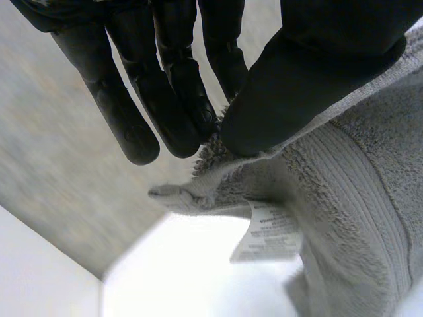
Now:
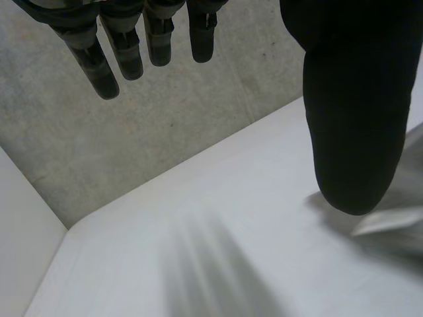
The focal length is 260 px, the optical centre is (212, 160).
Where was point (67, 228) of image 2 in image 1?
[100, 279]
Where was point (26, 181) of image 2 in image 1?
[54, 248]
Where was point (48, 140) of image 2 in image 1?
[65, 206]
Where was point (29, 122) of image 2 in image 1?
[44, 195]
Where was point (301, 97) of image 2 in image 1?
hidden
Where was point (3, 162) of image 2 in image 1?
[31, 237]
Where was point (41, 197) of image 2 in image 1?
[70, 258]
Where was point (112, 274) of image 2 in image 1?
out of view
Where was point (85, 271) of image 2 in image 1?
out of view
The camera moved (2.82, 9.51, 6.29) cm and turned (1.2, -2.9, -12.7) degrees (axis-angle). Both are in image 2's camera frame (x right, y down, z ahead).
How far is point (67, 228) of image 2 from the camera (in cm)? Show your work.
Match in image 1: (100, 279)
Lens distortion: small
Without the rotation = (100, 279) rotated by (-1.2, 2.9, 12.7) degrees = (91, 257)
Disparity in y = 257 - 228 = 29 px
Pixels from centre = 257 - 160 = 97 px
Depth = (focal length * move down - pixels from centre * move ahead) / disparity = (260 * 9.51 - 97 * 6.29) / 29 = (2472.6 - 610.13) / 29 = 1862.47 / 29 = 64.2 cm
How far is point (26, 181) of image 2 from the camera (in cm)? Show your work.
Match in image 1: (54, 248)
Lens distortion: small
Without the rotation = (54, 248) rotated by (-1.2, 2.9, 12.7) degrees = (55, 217)
Disparity in y = 217 - 181 = 36 px
Pixels from centre = 217 - 160 = 57 px
Depth = (focal length * move down - pixels from centre * move ahead) / disparity = (260 * 9.51 - 57 * 6.29) / 36 = (2472.6 - 358.53) / 36 = 2114.07 / 36 = 58.7 cm
